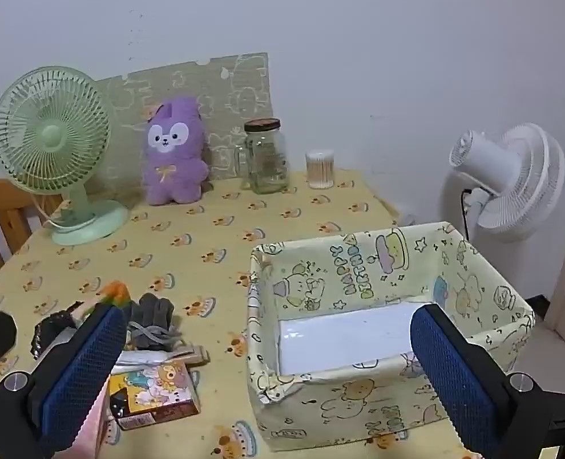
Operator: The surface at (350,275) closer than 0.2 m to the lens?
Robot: No
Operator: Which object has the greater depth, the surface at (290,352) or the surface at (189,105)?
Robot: The surface at (189,105)
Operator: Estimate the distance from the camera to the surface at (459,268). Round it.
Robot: 0.29 m
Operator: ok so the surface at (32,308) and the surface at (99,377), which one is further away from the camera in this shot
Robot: The surface at (32,308)
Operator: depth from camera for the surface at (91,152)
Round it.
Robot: 0.53 m
